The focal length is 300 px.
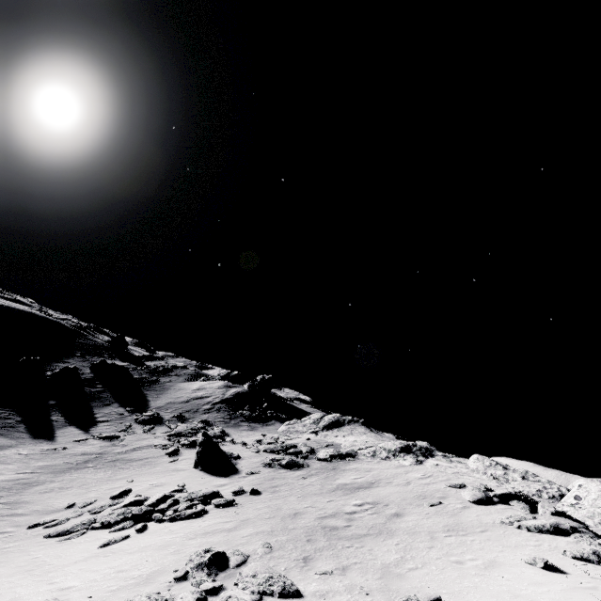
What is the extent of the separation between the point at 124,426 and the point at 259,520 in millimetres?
25278

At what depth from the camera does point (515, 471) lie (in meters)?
18.8

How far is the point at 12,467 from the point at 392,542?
25475 millimetres

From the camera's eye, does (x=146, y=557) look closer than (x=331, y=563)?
No

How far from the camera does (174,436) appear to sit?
28239 millimetres

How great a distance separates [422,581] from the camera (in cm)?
792

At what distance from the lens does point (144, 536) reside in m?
11.3

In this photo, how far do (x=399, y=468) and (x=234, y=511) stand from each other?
12.0 m

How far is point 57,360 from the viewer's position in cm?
4555

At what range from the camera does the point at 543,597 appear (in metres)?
6.91

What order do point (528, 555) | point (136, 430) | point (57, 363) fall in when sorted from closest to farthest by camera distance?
point (528, 555)
point (136, 430)
point (57, 363)

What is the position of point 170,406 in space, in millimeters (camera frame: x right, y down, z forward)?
(-15999, 13463, 36917)

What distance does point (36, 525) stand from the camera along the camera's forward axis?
1363cm

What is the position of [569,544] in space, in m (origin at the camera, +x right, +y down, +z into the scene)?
(8.80, 8.06, 9.77)

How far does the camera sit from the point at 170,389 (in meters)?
42.9

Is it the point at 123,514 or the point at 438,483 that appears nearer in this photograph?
the point at 123,514

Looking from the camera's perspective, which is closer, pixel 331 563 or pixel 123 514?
pixel 331 563

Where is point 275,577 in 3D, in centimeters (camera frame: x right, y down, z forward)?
(-64, 707, 753)

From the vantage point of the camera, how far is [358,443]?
86.9 feet

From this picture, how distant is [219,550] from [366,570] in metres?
4.31

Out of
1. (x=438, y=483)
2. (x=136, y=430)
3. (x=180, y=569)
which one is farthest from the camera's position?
(x=136, y=430)

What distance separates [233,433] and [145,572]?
23.2 metres

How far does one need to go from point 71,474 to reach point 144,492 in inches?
284
